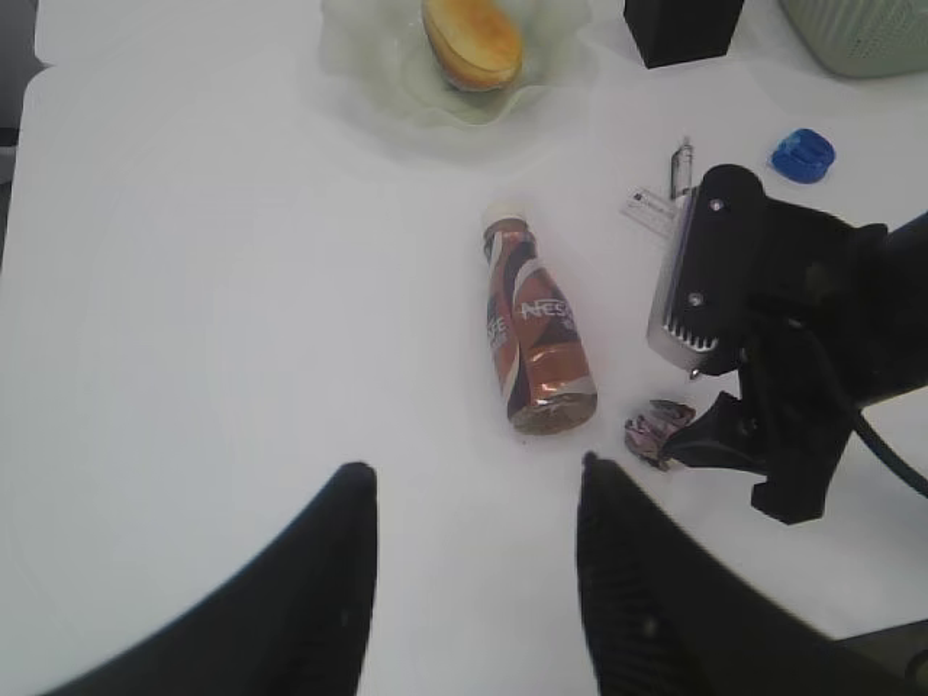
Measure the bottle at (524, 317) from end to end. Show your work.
Physical size ≈ 16.4 cm
Endpoints: (491, 208), (560, 430)
Size in the image = sqrt((560 - 491)^2 + (430 - 208)^2) = 232 px
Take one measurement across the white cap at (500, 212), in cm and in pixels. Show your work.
Physical size ≈ 3.1 cm
Endpoints: (482, 217), (524, 207)
Size in the image = sqrt((524 - 482)^2 + (217 - 207)^2) = 43 px
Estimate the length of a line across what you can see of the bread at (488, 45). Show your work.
Physical size ≈ 7.4 cm
Endpoints: (432, 45), (521, 45)
Size in the image = 521 - 432 = 89 px
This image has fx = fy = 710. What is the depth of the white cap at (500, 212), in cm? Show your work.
Depth = focal length * physical size / size in the image = 710 * 3.1 / 43 = 51.2 cm
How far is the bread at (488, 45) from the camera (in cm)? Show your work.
Depth = focal length * physical size / size in the image = 710 * 7.4 / 89 = 59.0 cm
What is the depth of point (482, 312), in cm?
50.9
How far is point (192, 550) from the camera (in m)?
0.440
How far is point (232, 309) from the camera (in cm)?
51.6
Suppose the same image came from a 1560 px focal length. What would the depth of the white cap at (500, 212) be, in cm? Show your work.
Depth = focal length * physical size / size in the image = 1560 * 3.1 / 43 = 112.5 cm
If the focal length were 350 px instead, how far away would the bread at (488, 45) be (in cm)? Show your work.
Depth = focal length * physical size / size in the image = 350 * 7.4 / 89 = 29.1 cm
